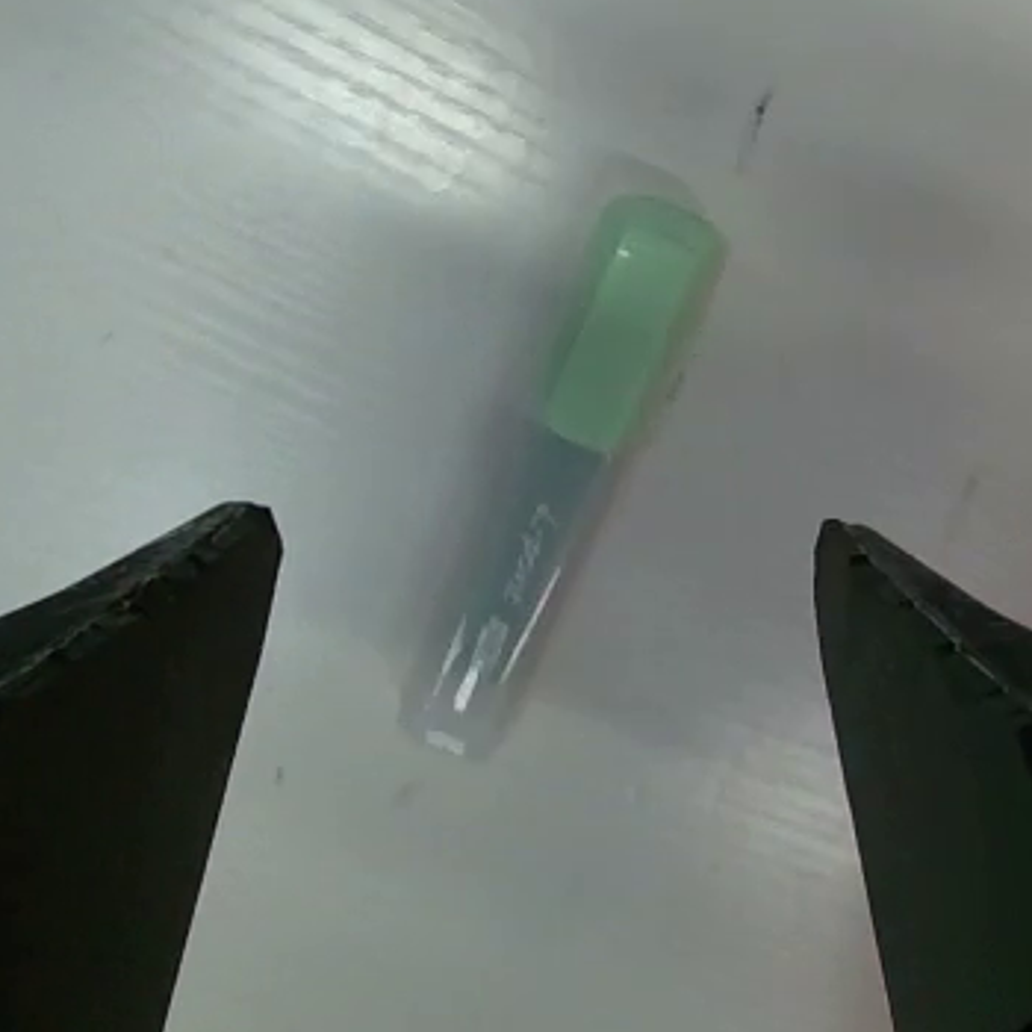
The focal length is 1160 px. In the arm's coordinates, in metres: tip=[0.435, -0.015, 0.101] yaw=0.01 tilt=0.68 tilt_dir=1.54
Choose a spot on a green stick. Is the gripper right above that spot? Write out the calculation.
Green stick: pixel (591, 387)
Going straight down, the gripper lands at: (542, 412)
Offset right in the image ≈ 0.010 m
Offset up in the image ≈ 0.005 m
Image right, in the arm's axes = (cos(yaw), sin(yaw)) = (cos(0.01), sin(0.01)) = (1.000, 0.010)
Image up, in the arm's axes = (-sin(yaw), cos(yaw)) = (-0.010, 1.000)
Move = offset right * image right + offset up * image up = 0.010 * (1.000, 0.010) + 0.005 * (-0.010, 1.000) = (0.010, 0.005) m
Target = tip + move = (0.435, -0.015) + (0.010, 0.005) = (0.445, -0.010) m
Length of the move = sqrt(0.010^2 + 0.005^2) = 0.011 m
Lined up (within 0.02 m)? 0.011 < 0.02, so yes
